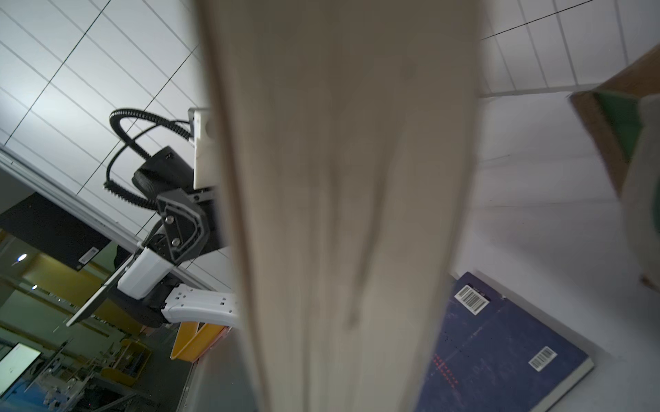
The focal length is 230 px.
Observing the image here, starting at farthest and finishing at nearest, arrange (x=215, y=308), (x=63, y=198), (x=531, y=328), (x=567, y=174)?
1. (x=63, y=198)
2. (x=215, y=308)
3. (x=567, y=174)
4. (x=531, y=328)

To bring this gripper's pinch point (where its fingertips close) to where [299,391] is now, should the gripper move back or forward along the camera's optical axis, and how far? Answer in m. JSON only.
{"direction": "back", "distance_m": 0.037}

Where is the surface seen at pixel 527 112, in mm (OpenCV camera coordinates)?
(456, -192, 507)

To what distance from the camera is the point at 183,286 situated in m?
0.511

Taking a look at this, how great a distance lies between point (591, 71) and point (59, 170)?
1227mm

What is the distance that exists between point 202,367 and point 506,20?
48.89 inches

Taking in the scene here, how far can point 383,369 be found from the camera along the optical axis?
0.056m

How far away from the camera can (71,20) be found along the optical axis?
50.9 cm

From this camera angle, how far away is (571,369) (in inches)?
8.69

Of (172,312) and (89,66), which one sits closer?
(172,312)

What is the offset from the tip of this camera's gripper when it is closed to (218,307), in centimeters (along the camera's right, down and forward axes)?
(-20.6, 14.0, 37.0)

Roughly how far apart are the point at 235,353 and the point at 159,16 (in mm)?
852

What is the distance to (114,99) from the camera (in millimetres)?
569

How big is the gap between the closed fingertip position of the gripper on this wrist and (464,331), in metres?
0.299

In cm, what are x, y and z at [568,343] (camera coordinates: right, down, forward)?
(25.0, 13.0, 23.3)

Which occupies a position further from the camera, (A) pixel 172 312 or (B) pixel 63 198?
(B) pixel 63 198

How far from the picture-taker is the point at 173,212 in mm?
226

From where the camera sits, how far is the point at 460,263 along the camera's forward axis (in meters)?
0.391

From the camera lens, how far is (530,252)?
32.9 centimetres

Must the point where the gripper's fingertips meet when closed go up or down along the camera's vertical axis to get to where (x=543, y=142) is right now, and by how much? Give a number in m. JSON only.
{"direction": "up", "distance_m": 0.161}

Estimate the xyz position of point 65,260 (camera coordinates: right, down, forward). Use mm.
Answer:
(-795, 159, 716)

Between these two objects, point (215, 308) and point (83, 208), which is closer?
point (215, 308)

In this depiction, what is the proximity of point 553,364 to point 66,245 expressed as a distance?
3.645 ft

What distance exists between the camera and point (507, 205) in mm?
399

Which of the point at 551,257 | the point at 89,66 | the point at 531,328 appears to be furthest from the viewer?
the point at 89,66

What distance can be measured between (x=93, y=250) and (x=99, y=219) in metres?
0.164

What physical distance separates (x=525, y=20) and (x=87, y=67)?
0.979 m
